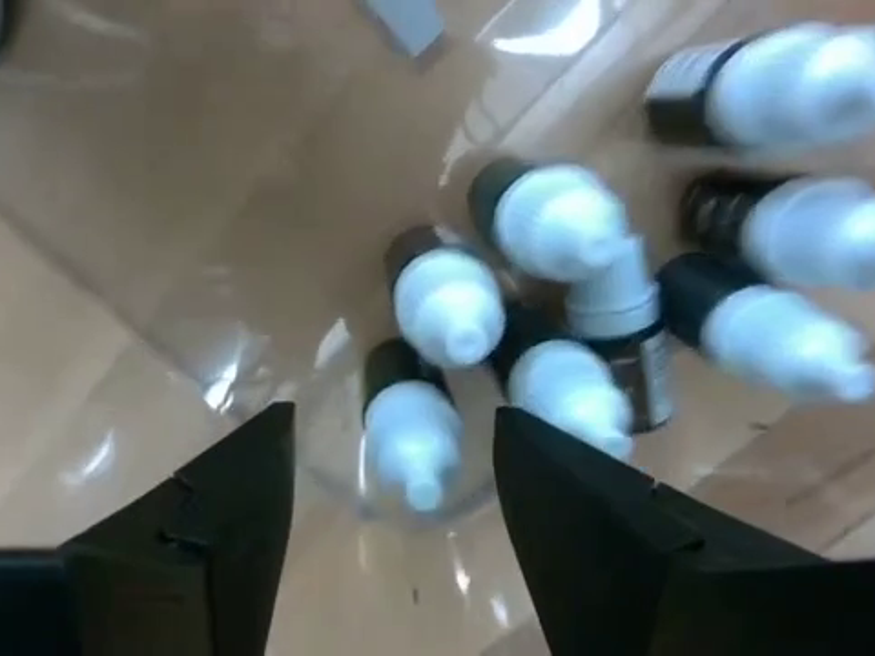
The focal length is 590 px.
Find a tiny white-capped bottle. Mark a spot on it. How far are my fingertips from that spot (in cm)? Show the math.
Where the fingertips would meet: pixel (407, 435), depth ≈ 11.0 cm
Tiny white-capped bottle: pixel (746, 321), depth ≈ 10.3 cm
Forward = object depth − fingertip depth = 10.3 − 11.0 = -0.7 cm
Right of the fingertips ≈ 5.9 cm
Down from the fingertips ≈ -2.1 cm
Distance = √(forward² + right² + down²) = √((-0.7)² + 5.9² + (-2.1)²) = 6.3 cm
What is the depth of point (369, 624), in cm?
17.2
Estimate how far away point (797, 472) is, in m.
0.155
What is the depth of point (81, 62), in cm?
12.2
